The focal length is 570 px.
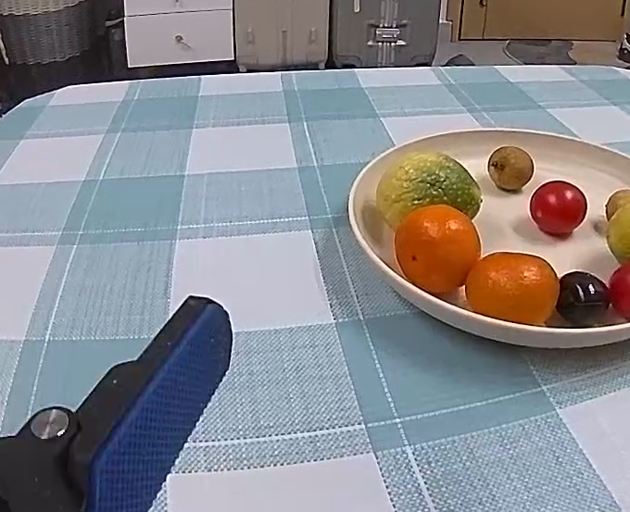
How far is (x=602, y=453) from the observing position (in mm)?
235

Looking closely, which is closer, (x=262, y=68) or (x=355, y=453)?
(x=355, y=453)

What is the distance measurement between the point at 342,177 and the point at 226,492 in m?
0.290

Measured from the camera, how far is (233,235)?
399 millimetres

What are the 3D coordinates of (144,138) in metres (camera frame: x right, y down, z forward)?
(-0.169, -0.105, 0.529)

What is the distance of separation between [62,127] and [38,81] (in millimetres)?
1823

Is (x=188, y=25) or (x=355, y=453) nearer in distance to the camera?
(x=355, y=453)

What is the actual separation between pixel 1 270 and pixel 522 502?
0.350 meters

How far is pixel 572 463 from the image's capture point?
0.234 metres

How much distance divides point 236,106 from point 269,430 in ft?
1.332

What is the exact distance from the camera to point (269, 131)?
21.17 inches

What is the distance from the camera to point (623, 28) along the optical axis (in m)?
2.900

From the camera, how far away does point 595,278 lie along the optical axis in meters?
0.293

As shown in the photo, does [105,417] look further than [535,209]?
No

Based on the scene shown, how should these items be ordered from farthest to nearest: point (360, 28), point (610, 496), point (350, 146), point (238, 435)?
point (360, 28) > point (350, 146) > point (238, 435) > point (610, 496)

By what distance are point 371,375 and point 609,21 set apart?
342.9 centimetres

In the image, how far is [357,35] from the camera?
2050 millimetres

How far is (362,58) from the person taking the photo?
2.104 metres

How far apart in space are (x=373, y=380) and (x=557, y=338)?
95 millimetres

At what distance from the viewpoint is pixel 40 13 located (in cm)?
189.9

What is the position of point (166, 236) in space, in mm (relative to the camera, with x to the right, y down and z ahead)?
(-107, -10, 400)

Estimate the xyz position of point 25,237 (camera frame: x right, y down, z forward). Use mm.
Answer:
(-223, -3, 395)

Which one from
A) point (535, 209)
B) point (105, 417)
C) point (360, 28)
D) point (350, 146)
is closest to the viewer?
point (105, 417)
